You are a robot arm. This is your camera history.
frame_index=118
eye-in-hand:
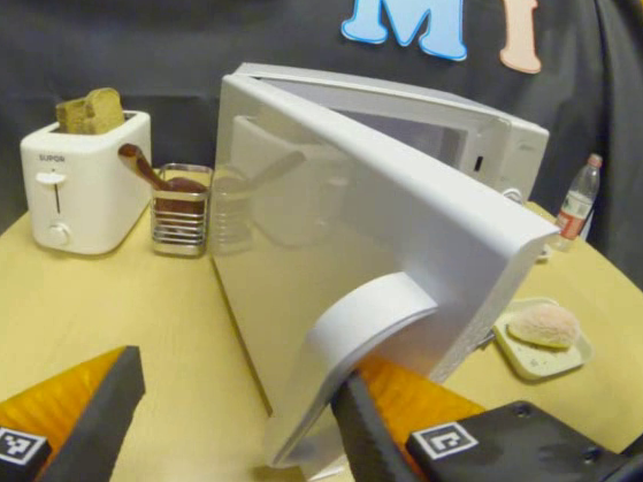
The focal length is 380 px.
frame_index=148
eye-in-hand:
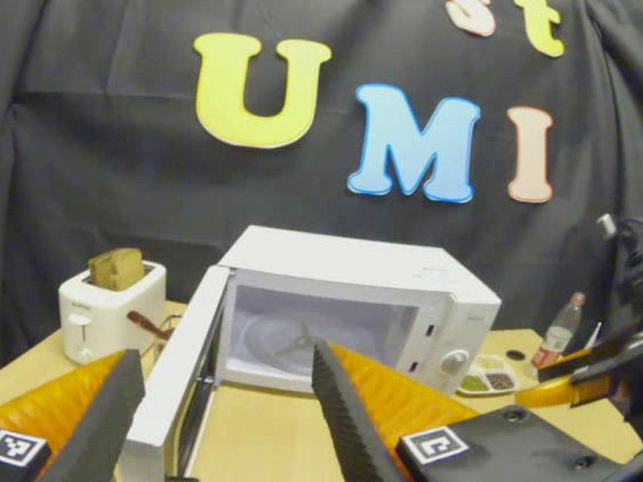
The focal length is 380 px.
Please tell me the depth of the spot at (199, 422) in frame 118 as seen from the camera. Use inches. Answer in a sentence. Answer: From where the picture was taken, the spot at (199, 422) in frame 118 is about 10.5 inches away.
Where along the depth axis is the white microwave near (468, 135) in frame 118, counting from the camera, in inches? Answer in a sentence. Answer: Measured from the camera, the white microwave near (468, 135) in frame 118 is 18.1 inches away.
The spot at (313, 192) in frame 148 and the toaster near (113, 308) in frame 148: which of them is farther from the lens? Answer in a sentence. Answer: From the camera's viewpoint, the farther of the spot at (313, 192) in frame 148 and the toaster near (113, 308) in frame 148 is the spot at (313, 192) in frame 148.
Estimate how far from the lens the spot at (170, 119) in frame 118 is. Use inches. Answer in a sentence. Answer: Seen from the camera, the spot at (170, 119) in frame 118 lies at a depth of 27.6 inches.
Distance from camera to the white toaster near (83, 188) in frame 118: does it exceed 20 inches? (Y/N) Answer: N
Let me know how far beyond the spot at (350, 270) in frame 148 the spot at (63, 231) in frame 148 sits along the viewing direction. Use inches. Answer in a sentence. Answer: Subtracting the depth of the spot at (350, 270) in frame 148 from that of the spot at (63, 231) in frame 148 gives 8.7 inches.
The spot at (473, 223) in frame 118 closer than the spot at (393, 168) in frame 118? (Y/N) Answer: Y
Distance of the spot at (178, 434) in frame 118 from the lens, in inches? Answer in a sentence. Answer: The spot at (178, 434) in frame 118 is at a depth of 9.9 inches.
